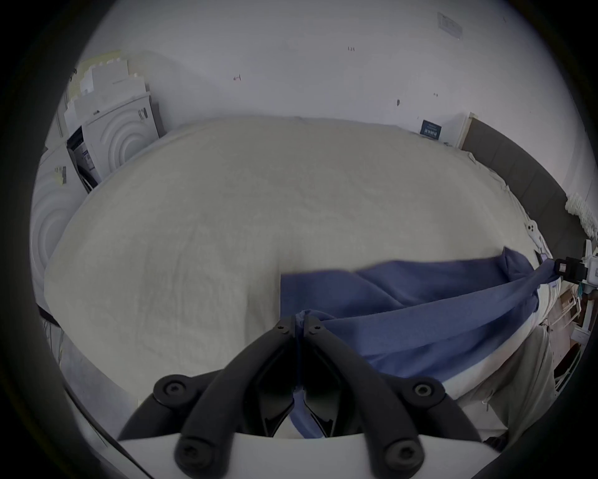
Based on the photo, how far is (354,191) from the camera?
1.103 feet

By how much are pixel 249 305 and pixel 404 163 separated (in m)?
0.56

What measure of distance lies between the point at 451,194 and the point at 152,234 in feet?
2.40

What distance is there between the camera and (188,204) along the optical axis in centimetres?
30.0

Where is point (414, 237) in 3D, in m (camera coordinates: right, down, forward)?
(0.200, -0.004, 0.267)

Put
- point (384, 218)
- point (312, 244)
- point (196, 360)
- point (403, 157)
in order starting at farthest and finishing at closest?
point (403, 157) > point (384, 218) > point (312, 244) > point (196, 360)

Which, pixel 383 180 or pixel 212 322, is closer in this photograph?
pixel 212 322

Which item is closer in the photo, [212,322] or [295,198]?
[212,322]

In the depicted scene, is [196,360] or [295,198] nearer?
[196,360]

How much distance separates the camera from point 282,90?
0.79 m

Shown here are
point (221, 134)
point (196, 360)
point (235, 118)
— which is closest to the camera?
point (196, 360)

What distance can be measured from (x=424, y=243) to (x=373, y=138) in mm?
544

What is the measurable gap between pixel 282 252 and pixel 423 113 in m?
1.33

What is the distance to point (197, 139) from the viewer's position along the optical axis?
56.9 centimetres

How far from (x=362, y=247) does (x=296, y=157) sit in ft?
0.96

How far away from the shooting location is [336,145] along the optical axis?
49.3cm

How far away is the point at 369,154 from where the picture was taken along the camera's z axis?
18.44 inches

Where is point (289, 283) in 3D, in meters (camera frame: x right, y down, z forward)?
(-0.012, 0.052, 0.206)

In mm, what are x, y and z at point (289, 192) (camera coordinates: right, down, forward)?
(-19, -88, 324)

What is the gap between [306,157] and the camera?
1.392ft

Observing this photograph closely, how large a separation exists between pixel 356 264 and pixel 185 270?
0.784 ft

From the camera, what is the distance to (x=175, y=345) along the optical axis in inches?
5.83

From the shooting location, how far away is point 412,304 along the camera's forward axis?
182 mm
